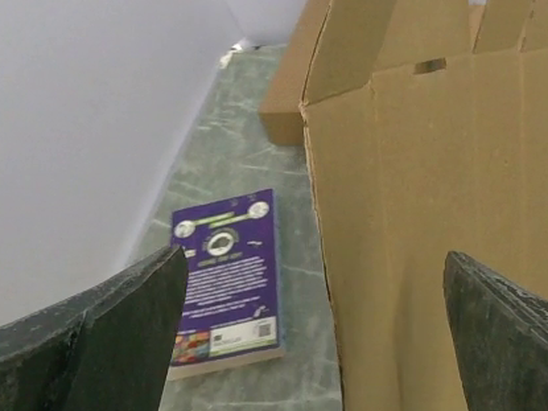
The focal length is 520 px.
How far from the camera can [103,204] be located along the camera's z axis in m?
0.638

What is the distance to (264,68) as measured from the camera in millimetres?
787

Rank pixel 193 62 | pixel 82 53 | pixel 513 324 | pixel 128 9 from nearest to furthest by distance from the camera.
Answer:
1. pixel 513 324
2. pixel 82 53
3. pixel 128 9
4. pixel 193 62

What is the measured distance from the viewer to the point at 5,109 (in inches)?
20.59

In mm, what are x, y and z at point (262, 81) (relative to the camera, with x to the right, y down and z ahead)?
(-16, -184, 769)

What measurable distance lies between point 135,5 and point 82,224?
0.284m

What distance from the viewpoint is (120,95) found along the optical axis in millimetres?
655

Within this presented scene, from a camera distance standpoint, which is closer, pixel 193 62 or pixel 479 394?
pixel 479 394

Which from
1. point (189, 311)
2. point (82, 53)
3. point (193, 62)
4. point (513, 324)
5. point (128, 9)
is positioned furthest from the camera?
point (193, 62)

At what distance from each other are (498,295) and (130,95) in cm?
62.4

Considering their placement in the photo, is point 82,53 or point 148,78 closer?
point 82,53

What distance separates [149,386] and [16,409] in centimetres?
5.2

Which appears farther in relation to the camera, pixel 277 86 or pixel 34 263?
pixel 277 86

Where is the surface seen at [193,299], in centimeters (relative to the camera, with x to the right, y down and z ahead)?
(-8.3, 9.7, 54.9)

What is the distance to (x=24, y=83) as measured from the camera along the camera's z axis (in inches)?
21.22

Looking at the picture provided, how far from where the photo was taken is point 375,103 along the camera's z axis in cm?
16.5

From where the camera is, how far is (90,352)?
9.7cm

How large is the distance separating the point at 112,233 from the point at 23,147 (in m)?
0.155

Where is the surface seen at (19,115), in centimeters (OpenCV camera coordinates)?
(-25.3, -9.0, 53.6)

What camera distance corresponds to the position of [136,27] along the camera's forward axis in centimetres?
67.3

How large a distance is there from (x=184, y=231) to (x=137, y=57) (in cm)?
24.1

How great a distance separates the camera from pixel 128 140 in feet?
2.204

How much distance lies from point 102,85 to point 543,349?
0.621 m
